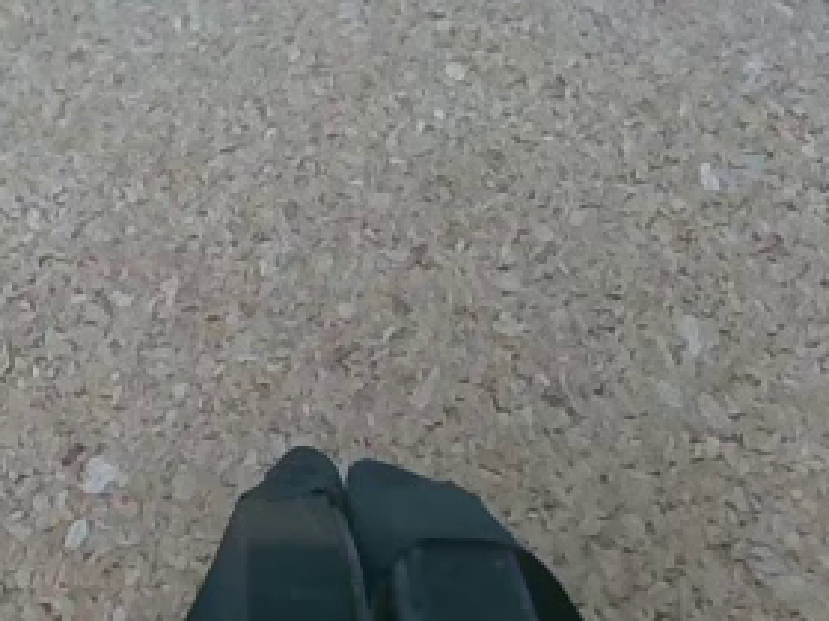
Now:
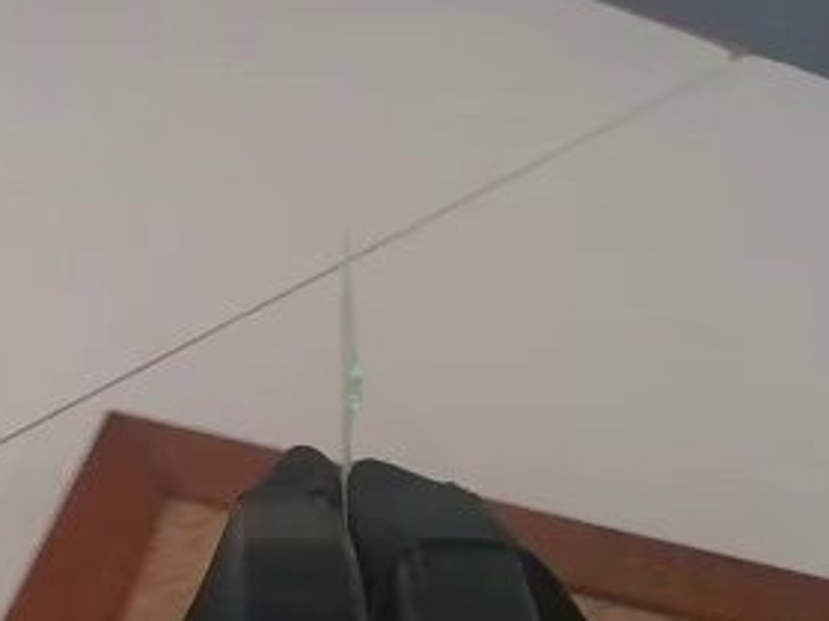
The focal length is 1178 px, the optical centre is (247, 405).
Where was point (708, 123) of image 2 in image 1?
out of view
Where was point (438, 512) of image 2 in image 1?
on the gripper
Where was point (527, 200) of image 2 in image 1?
out of view
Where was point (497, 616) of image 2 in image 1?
on the gripper
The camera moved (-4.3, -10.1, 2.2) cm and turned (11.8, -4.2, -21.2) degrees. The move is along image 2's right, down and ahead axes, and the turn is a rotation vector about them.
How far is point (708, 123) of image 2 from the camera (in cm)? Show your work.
In image 1: out of view, so can't triangulate
Depth by eye ≈ 43.0 cm
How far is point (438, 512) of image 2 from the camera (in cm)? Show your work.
In image 1: it moves with the camera, so can't triangulate
Depth by eye ≈ 7.9 cm
